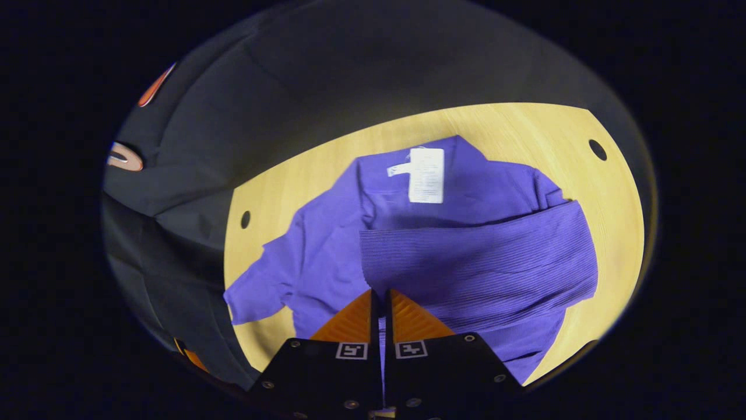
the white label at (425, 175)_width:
4.6 centimeters
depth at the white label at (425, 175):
24.6 centimeters
